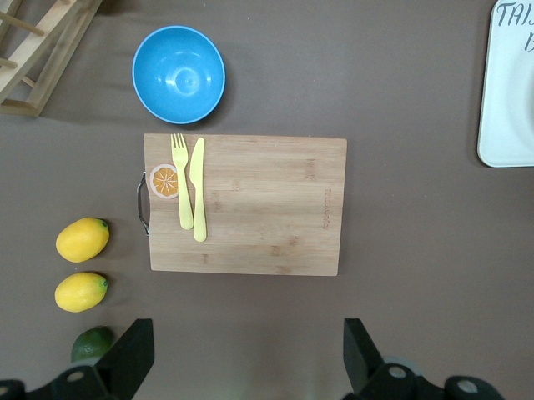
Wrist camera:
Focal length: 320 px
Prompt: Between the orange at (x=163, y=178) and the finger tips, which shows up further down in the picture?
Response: the finger tips

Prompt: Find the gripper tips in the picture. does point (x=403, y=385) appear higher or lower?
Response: lower

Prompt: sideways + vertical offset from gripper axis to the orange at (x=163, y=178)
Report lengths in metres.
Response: 0.163 m to the left, 0.071 m up

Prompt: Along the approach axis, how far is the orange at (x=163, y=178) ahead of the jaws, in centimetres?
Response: 37.1 cm

